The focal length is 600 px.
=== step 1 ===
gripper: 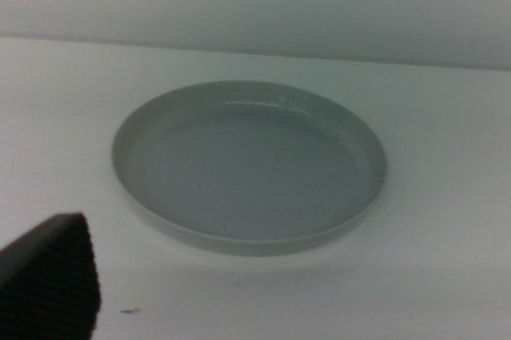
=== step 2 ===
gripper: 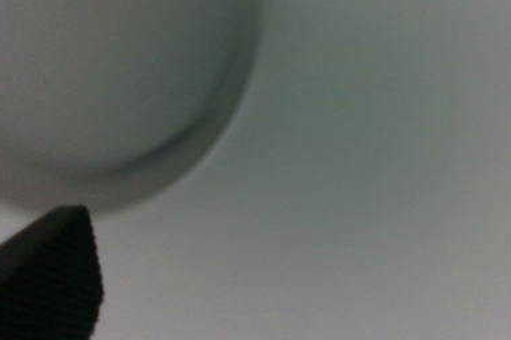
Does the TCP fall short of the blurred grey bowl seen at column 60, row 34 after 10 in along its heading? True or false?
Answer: false
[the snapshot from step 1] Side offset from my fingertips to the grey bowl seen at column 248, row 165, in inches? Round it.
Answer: 2 to the left
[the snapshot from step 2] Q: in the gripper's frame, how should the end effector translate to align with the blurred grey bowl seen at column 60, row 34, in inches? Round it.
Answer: 5 to the left and 0 up
